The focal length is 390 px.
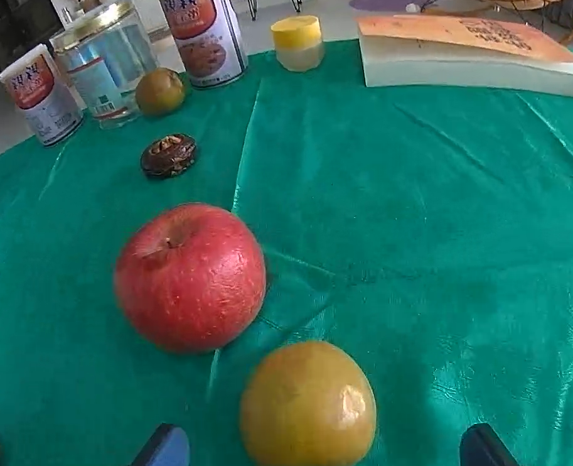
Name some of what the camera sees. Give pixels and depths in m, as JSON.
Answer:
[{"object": "yellow-green citrus", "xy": [308, 408], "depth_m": 0.112}, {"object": "yellow cup", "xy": [296, 43], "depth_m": 0.336}, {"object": "red apple", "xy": [190, 279], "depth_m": 0.146}, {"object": "green fruit", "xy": [158, 92], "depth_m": 0.334}, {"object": "book", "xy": [467, 54], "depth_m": 0.281}, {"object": "jar", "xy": [109, 61], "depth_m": 0.324}]

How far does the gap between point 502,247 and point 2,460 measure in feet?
1.057

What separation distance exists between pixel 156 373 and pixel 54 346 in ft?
0.289

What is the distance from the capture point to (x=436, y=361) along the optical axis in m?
0.152

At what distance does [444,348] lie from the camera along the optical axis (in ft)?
0.507

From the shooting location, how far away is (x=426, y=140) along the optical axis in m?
0.250

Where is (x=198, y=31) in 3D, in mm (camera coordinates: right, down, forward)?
(-84, -195, 326)

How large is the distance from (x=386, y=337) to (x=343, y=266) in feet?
0.149

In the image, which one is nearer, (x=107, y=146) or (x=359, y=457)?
(x=359, y=457)

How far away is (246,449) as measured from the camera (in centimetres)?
12.3

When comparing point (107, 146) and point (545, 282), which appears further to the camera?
point (107, 146)

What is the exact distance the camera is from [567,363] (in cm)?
13.4

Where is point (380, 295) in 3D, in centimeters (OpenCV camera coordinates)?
(4.5, 2.9, 17.9)

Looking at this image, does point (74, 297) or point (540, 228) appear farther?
point (74, 297)

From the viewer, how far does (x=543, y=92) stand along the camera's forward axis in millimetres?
278

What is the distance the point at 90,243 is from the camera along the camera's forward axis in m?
0.259

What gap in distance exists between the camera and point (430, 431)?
0.133m
